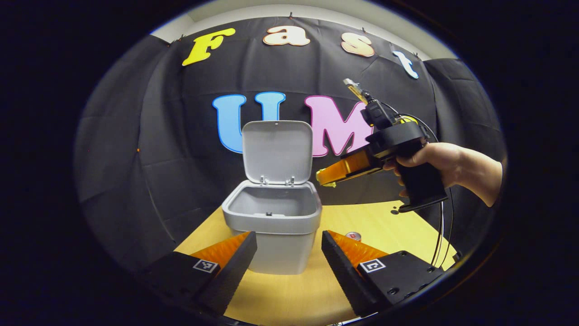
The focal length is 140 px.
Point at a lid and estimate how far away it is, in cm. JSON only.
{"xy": [278, 145], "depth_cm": 39.0}
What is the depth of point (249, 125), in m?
0.36
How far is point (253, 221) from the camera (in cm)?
24.6
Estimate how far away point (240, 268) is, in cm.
8.5
